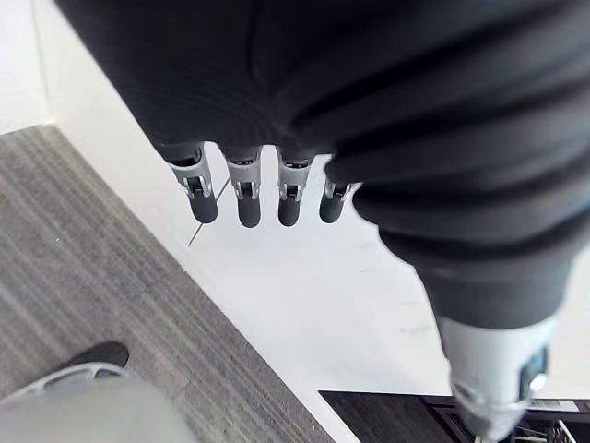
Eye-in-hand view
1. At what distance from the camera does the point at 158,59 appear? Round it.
About 0.06 m.
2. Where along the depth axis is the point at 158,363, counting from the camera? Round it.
About 0.53 m.
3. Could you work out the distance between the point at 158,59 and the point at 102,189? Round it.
About 0.64 m.
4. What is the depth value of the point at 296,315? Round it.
About 0.49 m.
